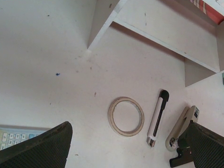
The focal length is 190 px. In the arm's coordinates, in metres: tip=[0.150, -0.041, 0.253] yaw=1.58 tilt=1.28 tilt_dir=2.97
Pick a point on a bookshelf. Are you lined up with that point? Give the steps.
Bookshelf: at (169, 25)
Spot straight below the gripper: (62, 150)
Gap right in the image: about 0.173 m
Gap up in the image: about 0.273 m
Image right, in the arm's axes = (cos(yaw), sin(yaw)) = (cos(1.58), sin(1.58)) = (-0.009, 1.000)
Image up, in the arm's axes = (-sin(yaw), cos(yaw)) = (-1.000, -0.009)
Move = gap right * image right + gap up * image up = 0.173 * (-0.009, 1.000) + 0.273 * (-1.000, -0.009) = (-0.275, 0.171) m
Target = tip + move = (0.150, -0.041) + (-0.275, 0.171) = (-0.125, 0.130) m
Length of the move = sqrt((-0.275)^2 + 0.171^2) = 0.324 m
Lined up (within 0.02 m)? 0.324 >= 0.02, so no
